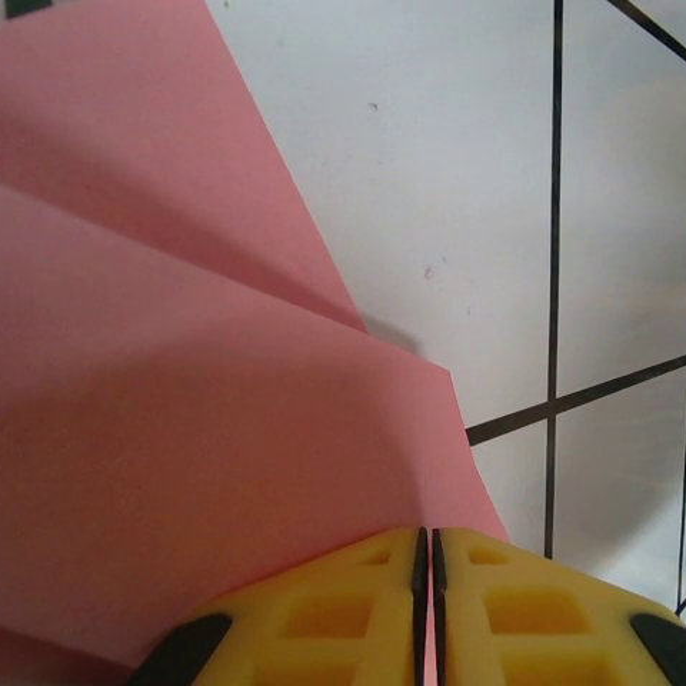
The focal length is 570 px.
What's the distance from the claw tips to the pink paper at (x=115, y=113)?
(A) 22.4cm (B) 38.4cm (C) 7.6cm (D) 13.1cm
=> C
